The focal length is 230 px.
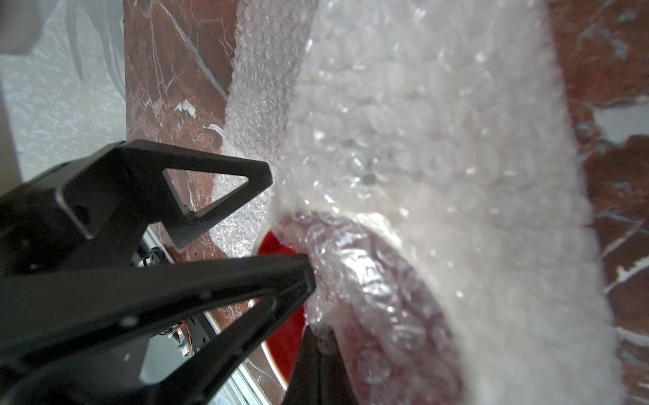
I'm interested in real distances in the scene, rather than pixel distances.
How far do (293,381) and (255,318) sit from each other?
20mm

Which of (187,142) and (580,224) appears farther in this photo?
(187,142)

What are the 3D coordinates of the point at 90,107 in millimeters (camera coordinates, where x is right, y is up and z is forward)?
(-423, 168, 425)

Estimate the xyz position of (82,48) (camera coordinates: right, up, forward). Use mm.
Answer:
(-392, 244, 381)

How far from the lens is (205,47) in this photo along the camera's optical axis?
23.4cm

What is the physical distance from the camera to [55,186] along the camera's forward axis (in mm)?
81

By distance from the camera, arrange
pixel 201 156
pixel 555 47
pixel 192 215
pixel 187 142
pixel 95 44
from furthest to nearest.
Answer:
pixel 95 44
pixel 187 142
pixel 192 215
pixel 201 156
pixel 555 47

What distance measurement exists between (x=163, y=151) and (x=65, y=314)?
0.101m

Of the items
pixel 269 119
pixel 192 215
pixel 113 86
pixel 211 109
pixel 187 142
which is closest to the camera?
pixel 192 215

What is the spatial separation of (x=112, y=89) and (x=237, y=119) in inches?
15.73

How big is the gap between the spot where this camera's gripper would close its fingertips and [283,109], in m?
0.151

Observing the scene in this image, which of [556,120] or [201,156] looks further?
[201,156]

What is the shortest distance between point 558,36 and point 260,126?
0.599ft

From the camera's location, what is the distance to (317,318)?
8.8cm

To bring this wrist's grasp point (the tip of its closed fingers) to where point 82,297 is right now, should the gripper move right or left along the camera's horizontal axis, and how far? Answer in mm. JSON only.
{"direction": "left", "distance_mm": 49}

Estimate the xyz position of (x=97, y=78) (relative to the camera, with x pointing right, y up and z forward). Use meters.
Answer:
(-0.396, 0.212, 0.411)

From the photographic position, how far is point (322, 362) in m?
0.072

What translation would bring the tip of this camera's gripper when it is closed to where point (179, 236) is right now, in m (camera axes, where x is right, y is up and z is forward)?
(-0.090, 0.031, 0.053)

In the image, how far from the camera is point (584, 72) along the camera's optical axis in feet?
0.290

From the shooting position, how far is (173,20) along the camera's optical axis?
0.263 meters

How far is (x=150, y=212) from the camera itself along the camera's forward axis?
13.6cm

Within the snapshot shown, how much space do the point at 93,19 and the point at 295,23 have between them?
1.447 ft

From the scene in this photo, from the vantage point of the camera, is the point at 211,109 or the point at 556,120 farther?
the point at 211,109

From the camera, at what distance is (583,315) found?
0.306 feet

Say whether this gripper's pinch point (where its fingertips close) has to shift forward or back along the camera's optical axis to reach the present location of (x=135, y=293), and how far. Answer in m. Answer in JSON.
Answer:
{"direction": "back", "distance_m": 0.045}

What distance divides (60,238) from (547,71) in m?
0.199

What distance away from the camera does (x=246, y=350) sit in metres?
0.073
